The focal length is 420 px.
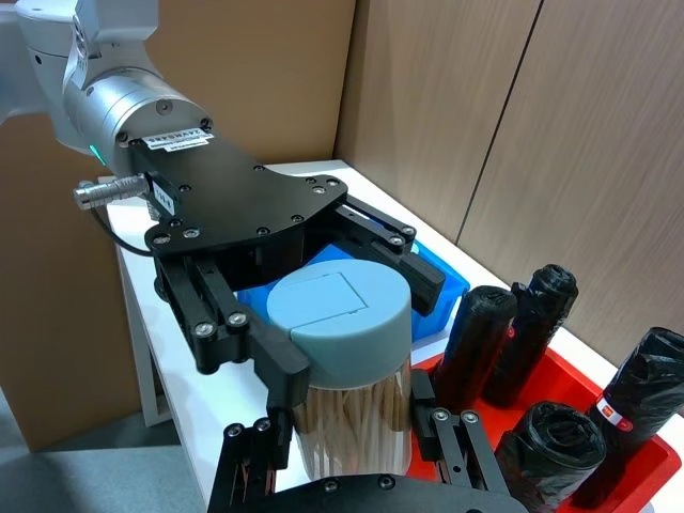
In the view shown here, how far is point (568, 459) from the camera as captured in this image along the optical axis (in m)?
0.214

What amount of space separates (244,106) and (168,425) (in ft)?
2.558

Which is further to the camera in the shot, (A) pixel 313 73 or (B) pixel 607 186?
(A) pixel 313 73

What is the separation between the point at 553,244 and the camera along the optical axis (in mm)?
566

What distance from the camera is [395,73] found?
75.2 centimetres

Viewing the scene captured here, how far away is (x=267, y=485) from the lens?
0.124 m

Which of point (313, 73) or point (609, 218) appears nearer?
point (609, 218)

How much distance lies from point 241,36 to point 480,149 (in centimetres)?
44.4

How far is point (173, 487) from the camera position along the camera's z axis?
3.030ft

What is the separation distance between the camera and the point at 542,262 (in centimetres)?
58.4

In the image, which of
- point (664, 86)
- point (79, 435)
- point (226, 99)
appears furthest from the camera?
point (79, 435)

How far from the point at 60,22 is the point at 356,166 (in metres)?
0.709

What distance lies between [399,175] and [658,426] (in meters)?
0.574

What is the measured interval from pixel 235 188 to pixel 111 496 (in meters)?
1.010

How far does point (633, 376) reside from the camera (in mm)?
317

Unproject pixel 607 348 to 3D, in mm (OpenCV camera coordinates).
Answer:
(340, 117, 530)

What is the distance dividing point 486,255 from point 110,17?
0.588 m

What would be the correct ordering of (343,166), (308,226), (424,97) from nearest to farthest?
(308,226), (424,97), (343,166)

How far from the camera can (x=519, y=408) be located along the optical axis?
17.21 inches

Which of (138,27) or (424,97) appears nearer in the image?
(138,27)

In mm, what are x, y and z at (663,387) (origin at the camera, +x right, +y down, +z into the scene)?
(235, 95, 303)

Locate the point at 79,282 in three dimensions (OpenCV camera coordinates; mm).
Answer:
(-486, 48, 779)

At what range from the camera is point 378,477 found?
112 mm
